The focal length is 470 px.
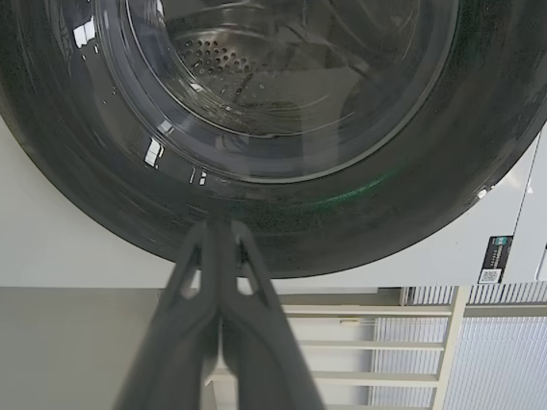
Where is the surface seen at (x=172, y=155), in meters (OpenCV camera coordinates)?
(-0.094, -0.045, 0.430)

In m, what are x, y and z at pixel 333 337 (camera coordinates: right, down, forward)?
(0.196, 0.441, 1.653)

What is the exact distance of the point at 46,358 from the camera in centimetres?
85.2

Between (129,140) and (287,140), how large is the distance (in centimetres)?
14.5

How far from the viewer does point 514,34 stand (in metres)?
0.341

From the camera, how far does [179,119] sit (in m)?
0.432

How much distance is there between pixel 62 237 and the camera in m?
0.487

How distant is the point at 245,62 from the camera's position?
1.361 ft

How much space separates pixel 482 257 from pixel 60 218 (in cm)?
42.6

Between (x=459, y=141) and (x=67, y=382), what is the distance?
881 millimetres

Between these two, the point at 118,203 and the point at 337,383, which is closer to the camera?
the point at 118,203

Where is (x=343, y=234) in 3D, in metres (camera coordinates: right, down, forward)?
(0.061, 0.026, 0.433)

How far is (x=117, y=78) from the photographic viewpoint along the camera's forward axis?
40.2cm

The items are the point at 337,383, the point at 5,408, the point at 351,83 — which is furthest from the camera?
the point at 337,383

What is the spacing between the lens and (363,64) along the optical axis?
1.332 ft

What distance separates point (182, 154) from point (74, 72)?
4.81 inches

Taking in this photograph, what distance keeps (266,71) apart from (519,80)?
20.1cm

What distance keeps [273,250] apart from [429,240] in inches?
6.09

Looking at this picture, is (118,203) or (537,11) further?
(118,203)

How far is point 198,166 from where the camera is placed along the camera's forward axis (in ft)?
1.431

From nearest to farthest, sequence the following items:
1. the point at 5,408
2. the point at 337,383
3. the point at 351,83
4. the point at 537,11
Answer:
the point at 537,11, the point at 351,83, the point at 5,408, the point at 337,383

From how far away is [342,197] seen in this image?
0.427m
